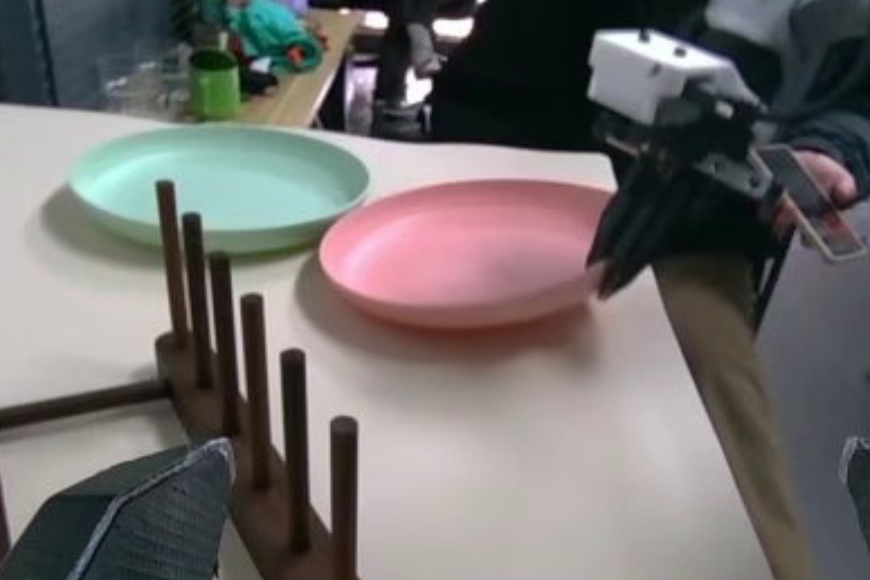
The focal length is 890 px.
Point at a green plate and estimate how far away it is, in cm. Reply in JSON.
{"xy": [268, 187], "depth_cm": 62.5}
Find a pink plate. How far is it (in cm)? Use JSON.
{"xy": [488, 252], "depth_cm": 56.7}
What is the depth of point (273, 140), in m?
0.67
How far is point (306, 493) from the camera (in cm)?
29.7
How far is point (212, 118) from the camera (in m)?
1.20
